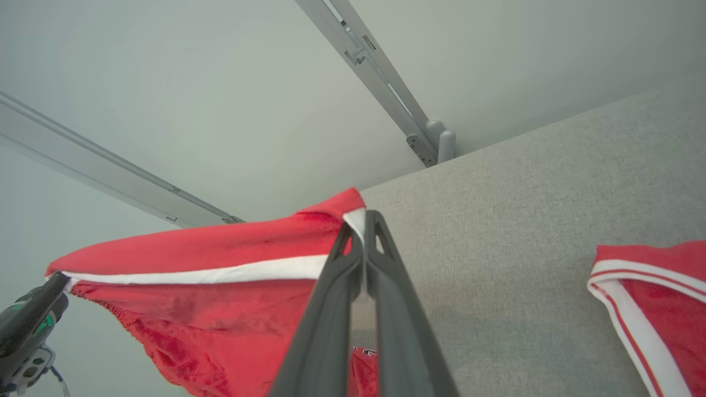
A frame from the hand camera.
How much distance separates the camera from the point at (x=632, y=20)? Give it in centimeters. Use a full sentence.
Along the camera's viewing axis, the point at (x=632, y=20) is 43.0 cm out.
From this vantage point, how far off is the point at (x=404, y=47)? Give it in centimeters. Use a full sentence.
The camera is separated from the point at (x=404, y=47) by 54.4 cm.
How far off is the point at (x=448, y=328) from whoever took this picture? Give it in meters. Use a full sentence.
The depth of the point at (x=448, y=328) is 0.282 m.
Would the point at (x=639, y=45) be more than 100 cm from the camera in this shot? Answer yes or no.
No
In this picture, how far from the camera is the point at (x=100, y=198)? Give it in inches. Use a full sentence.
The z-distance from the camera to the point at (x=100, y=198) is 36.8 in.
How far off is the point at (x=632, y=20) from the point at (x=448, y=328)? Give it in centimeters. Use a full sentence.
The actual distance between the point at (x=448, y=328) and the point at (x=632, y=20) is close to 59.3 cm.
